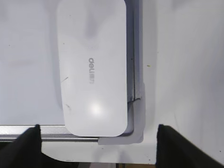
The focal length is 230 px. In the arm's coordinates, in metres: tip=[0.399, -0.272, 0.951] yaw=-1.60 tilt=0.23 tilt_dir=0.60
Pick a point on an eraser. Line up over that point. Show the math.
Eraser: pixel (93, 64)
Where the gripper would land: (108, 97)
Offset right in the picture ≈ -0.015 m
Offset up in the picture ≈ 0.029 m
Picture right, in the arm's axes = (cos(yaw), sin(yaw)) = (cos(-1.60), sin(-1.60)) = (-0.029, -1.000)
Picture up, in the arm's axes = (-sin(yaw), cos(yaw)) = (1.000, -0.029)
Move = offset right * picture right + offset up * picture up = -0.015 * (-0.029, -1.000) + 0.029 * (1.000, -0.029) = (0.029, 0.014) m
Goal = tip + move = (0.399, -0.272) + (0.029, 0.014) = (0.428, -0.258) m
Distance to move = sqrt(0.029^2 + 0.014^2) = 0.032 m
Lined up before the move (within 0.02 m)? 0.032 >= 0.02, so no
